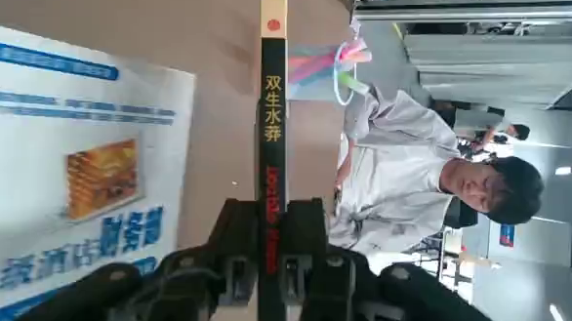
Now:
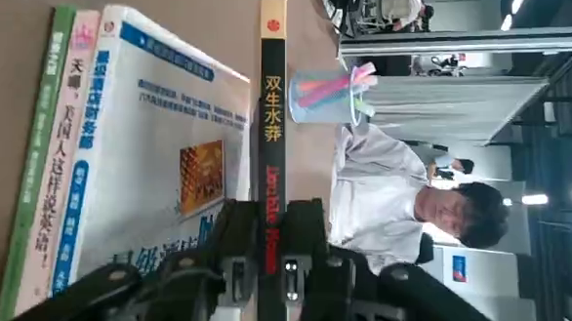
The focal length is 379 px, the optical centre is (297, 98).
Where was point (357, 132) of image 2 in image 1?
[384, 98]
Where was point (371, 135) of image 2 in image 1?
[398, 101]
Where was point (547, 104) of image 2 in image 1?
out of view
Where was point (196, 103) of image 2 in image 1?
[91, 106]
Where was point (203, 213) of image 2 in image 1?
[106, 214]
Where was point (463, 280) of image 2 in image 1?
[510, 245]
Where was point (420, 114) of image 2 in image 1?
[475, 75]
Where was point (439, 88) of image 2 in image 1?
[498, 48]
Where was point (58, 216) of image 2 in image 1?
out of view
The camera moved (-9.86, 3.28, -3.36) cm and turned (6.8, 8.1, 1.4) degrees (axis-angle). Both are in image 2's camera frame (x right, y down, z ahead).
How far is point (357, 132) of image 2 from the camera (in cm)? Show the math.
Match in image 1: (384, 98)
Lens distortion: small
Without the rotation = (384, 98) rotated by (-6.8, -8.1, -1.4) degrees = (330, 141)
Shift in x = 330 − 357 = -27 px
Pixels from centre = 330 − 297 = 33 px
Depth = (focal length × move right − pixels from centre × move ahead) / shift = (379 × (-9.86) − 33 × (-3.36)) / (-27) = (-3736.94 − (-110.88)) / (-27) = -3626.06 / (-27) = 134.3 cm
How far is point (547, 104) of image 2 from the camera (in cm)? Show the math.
Match in image 1: out of view, so can't triangulate
Estimated depth ≈ 530.8 cm
